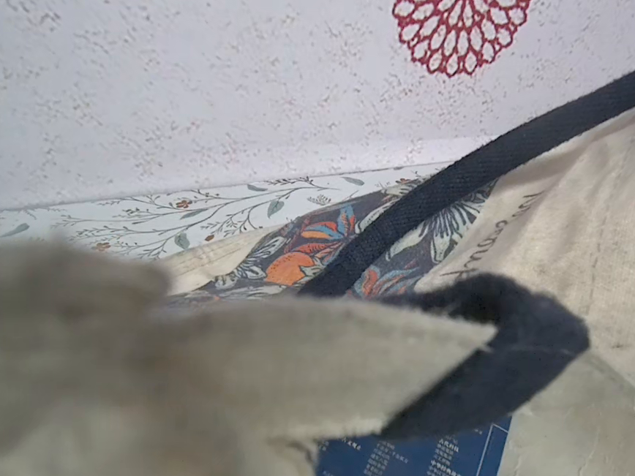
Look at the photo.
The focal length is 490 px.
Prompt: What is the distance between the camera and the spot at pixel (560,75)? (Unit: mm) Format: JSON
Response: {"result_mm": 609}

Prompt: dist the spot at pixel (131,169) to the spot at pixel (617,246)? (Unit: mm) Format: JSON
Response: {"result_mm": 518}

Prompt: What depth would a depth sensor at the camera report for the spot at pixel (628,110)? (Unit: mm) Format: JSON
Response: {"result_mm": 173}

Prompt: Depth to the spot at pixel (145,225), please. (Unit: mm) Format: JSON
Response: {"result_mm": 493}

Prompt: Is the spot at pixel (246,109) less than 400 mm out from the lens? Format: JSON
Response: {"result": false}

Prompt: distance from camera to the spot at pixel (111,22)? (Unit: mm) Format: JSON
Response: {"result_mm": 503}

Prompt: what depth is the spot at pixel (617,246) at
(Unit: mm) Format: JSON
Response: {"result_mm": 146}

